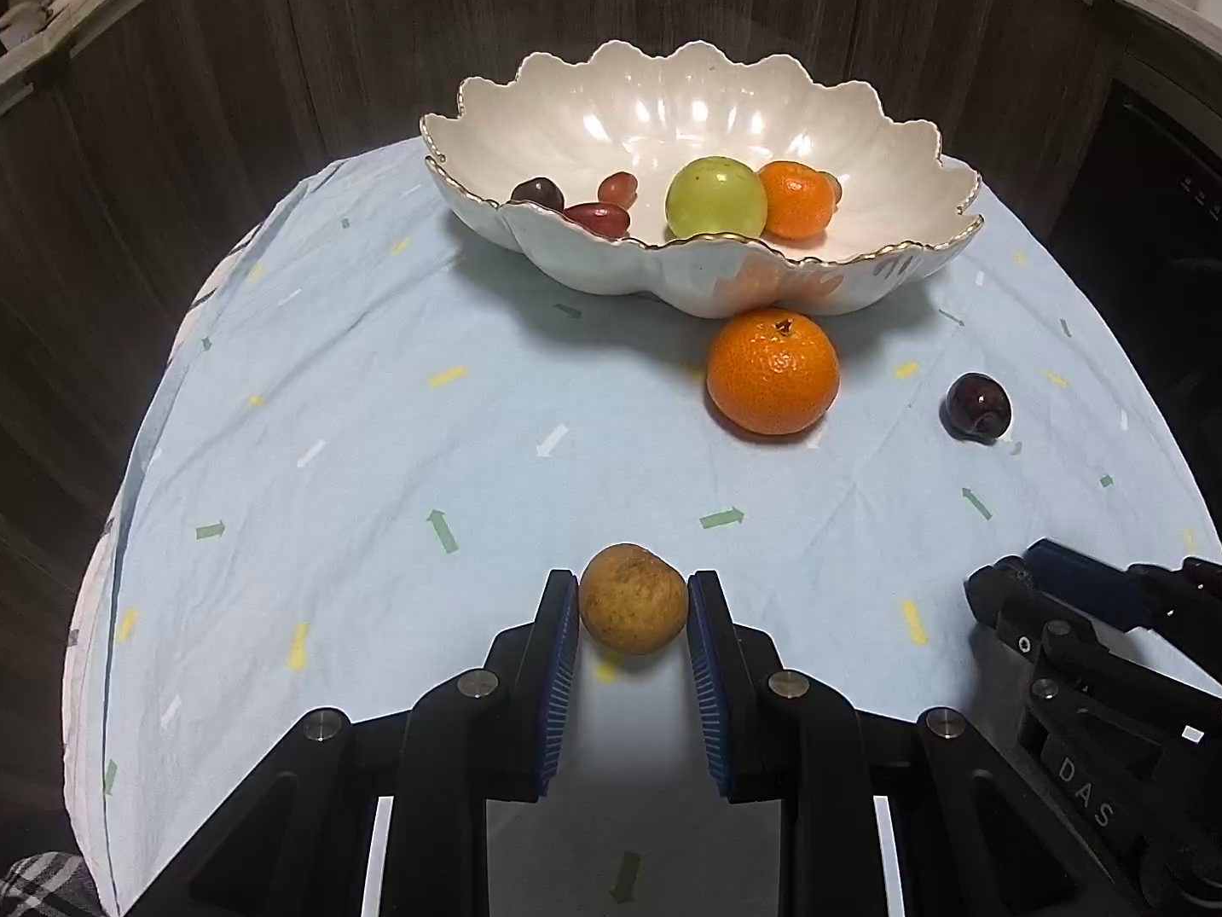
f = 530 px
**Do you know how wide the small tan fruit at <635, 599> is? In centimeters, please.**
Around 2.5 cm

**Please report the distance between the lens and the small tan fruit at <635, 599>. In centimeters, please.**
Around 10.8 cm

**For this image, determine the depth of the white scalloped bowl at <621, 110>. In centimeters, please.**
Around 30.3 cm

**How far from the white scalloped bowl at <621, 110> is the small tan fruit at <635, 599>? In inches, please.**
Around 13.0 in

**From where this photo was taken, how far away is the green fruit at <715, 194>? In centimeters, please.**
Around 21.1 cm

